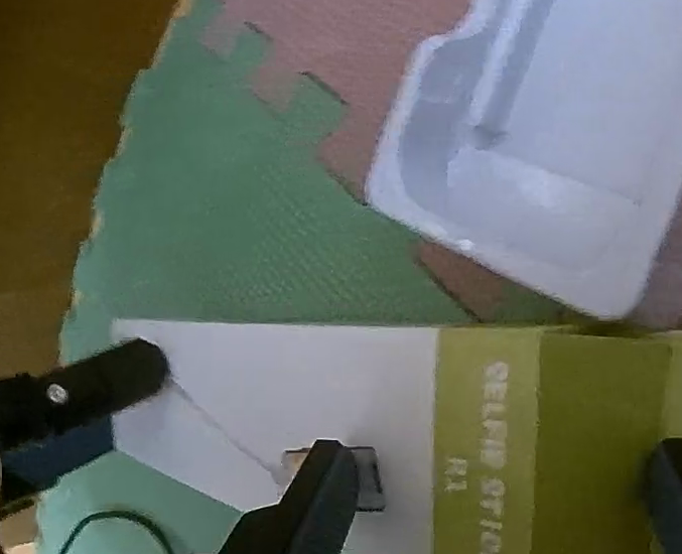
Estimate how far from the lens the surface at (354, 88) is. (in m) 0.210
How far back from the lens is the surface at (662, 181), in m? 0.106
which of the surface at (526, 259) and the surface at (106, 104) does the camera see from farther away surface at (106, 104)
